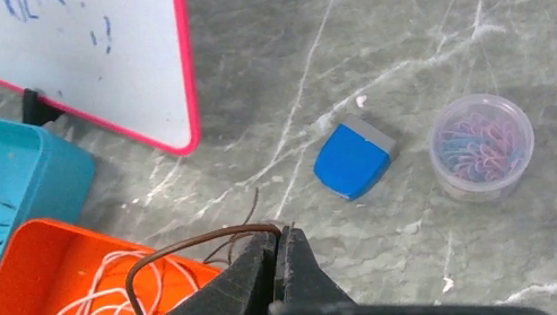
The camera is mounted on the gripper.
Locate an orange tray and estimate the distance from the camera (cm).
(33,253), 37.1 cm

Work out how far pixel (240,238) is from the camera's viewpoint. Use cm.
~36.6 cm

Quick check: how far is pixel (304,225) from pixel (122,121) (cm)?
~15.9 cm

